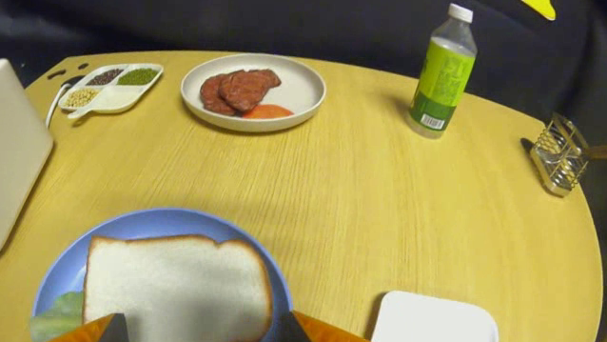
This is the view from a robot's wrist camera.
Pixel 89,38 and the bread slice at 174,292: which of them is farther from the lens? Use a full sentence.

Given pixel 89,38 and the bread slice at 174,292, the farther one from the lens is pixel 89,38.

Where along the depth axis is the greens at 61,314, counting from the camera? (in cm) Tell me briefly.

The greens at 61,314 sits 14.8 centimeters from the camera.

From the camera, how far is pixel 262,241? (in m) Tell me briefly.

The distance from the camera to pixel 262,241 is 0.261 meters.

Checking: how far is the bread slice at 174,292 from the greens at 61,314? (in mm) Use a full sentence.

A straight line from the bread slice at 174,292 to the greens at 61,314 would be 90 millimeters long.

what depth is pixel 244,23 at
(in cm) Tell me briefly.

The depth of pixel 244,23 is 54.8 centimeters.

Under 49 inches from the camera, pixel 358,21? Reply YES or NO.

YES.

